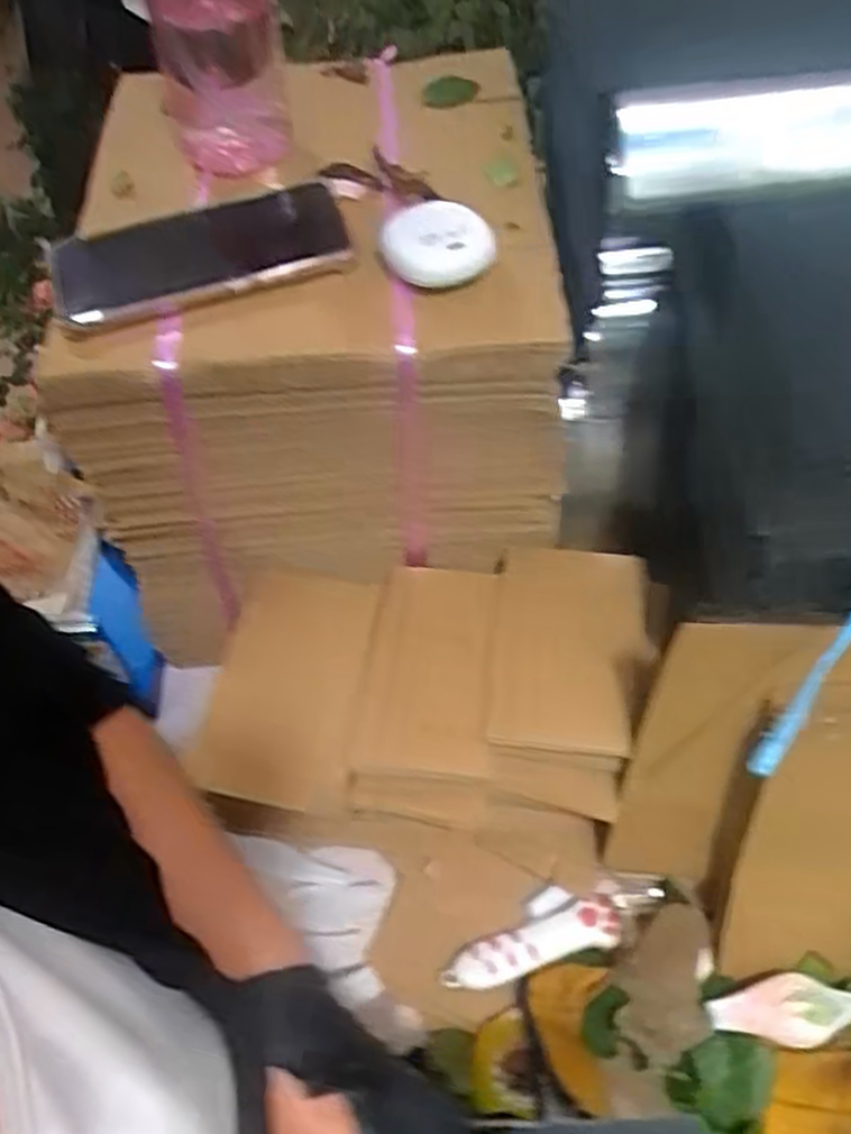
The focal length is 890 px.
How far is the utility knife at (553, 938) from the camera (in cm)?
54.8
